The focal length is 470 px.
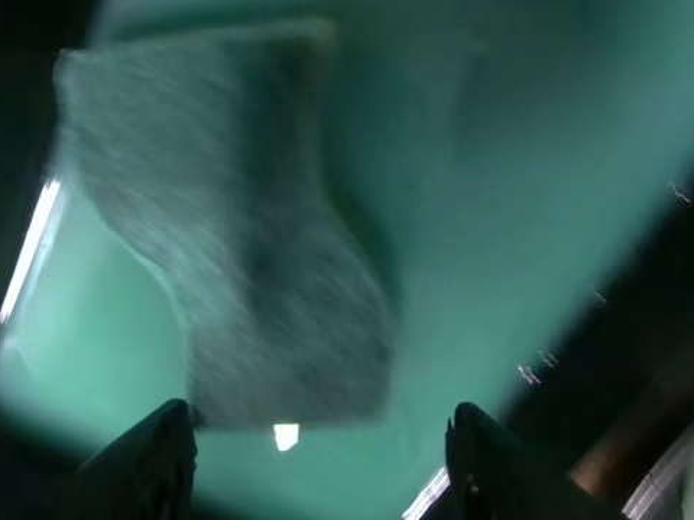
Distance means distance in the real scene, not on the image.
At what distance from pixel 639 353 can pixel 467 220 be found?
7.4 centimetres

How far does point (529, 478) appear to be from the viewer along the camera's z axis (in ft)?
0.214

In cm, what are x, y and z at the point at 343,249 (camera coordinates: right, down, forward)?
(-0.1, -0.3, 14.7)

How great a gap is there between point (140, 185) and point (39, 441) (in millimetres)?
120

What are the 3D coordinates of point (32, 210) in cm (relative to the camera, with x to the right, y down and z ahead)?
(-10.1, -1.6, 14.5)

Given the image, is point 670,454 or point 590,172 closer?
point 590,172

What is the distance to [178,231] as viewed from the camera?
5.45 inches

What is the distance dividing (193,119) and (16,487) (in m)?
0.152

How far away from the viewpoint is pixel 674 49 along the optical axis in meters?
0.134

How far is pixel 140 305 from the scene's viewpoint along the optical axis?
0.159m

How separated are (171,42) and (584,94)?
117 mm

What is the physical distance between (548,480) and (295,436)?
0.130 meters

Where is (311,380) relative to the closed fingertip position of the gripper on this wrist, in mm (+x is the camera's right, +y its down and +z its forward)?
(-5, 5, 56)

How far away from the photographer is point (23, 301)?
157mm

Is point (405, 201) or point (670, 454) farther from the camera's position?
point (670, 454)

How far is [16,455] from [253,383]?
109mm

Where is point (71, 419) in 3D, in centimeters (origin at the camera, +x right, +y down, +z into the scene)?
(-10.7, 6.2, 17.6)

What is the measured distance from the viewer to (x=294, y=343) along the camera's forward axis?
0.148 m

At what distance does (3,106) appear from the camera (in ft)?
0.379

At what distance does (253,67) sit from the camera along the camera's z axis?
5.04 inches

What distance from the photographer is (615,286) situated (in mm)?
157

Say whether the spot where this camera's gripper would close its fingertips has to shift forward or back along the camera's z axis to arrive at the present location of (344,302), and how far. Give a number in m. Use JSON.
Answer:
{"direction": "forward", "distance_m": 0.055}

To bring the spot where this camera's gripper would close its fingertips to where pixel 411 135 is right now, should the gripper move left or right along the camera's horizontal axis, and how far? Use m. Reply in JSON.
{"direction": "right", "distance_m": 0.025}

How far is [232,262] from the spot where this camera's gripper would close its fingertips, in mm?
62

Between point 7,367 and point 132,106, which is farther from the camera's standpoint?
point 7,367
